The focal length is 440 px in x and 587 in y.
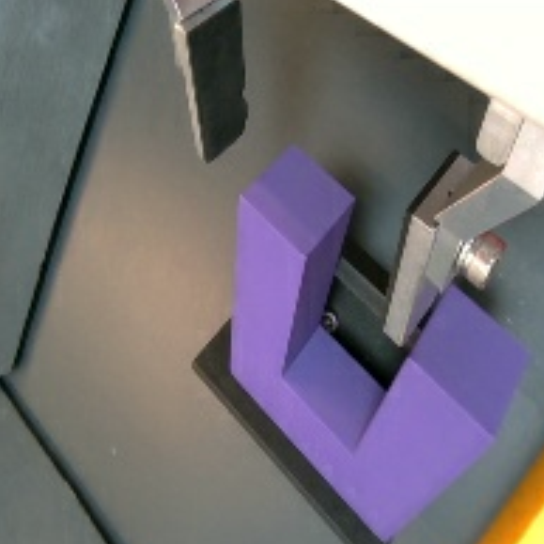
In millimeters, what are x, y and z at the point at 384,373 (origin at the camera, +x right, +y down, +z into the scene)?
(57, 39, 221)

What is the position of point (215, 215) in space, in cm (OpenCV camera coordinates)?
(-3.4, -2.5, 26.8)

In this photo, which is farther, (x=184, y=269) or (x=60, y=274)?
(x=60, y=274)

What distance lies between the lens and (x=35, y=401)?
1.130ft

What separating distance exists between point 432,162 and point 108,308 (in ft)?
0.73

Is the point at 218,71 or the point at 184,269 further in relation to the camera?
the point at 184,269

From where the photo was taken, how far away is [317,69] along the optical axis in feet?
0.78

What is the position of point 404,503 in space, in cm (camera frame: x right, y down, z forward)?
(5.3, 6.9, 16.9)

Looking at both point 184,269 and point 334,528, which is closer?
point 334,528

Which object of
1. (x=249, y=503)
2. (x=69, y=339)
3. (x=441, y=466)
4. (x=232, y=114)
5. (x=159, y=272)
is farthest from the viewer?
(x=69, y=339)

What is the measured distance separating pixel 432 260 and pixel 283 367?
3.55 inches

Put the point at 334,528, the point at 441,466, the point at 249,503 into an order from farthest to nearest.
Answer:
the point at 249,503 → the point at 334,528 → the point at 441,466

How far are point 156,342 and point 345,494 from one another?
14.8cm

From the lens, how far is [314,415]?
0.621 feet

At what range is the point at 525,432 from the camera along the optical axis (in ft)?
0.66

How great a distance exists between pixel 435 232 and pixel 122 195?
0.778ft

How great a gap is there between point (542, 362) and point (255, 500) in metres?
0.17

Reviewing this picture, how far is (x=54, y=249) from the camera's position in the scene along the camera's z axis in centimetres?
32.7

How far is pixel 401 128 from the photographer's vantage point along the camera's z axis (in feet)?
0.72

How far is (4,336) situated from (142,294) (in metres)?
0.12

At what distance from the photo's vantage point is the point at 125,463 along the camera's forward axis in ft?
1.01

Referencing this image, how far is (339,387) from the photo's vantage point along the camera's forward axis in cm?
19.6

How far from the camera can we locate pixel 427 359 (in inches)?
5.18
